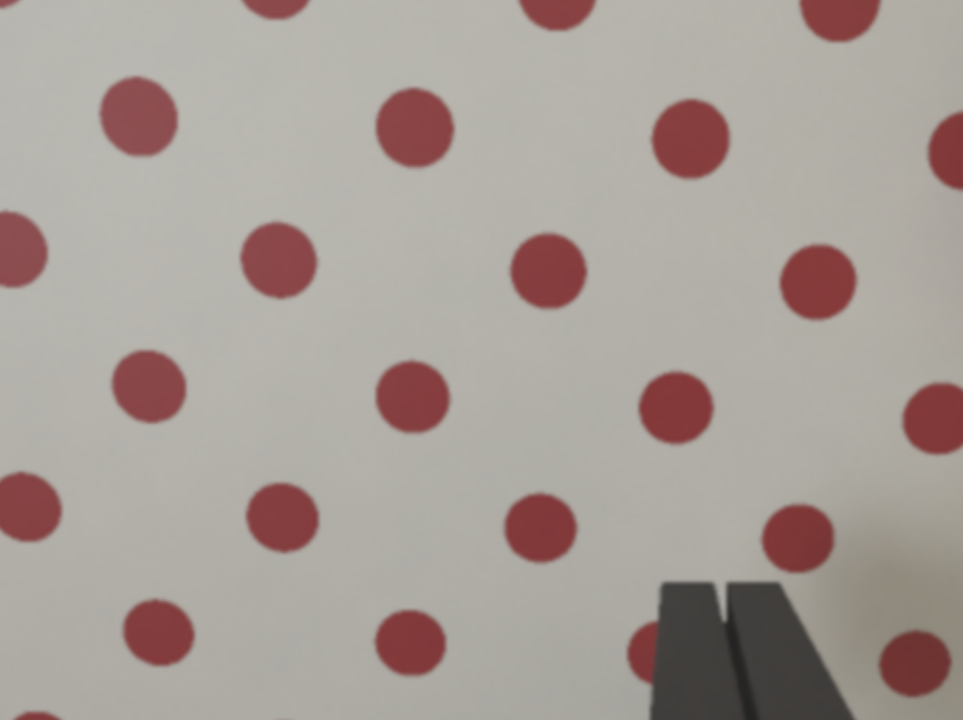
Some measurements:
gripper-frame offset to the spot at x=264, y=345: Left by 5.6 cm, then up by 2.8 cm, then forward by 2.8 cm
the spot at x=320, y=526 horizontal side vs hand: Left
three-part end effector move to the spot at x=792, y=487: Right by 1.2 cm, then up by 1.0 cm, then forward by 2.8 cm
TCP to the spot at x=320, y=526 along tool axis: 2.7 cm
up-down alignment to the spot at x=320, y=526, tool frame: Up by 0.4 cm
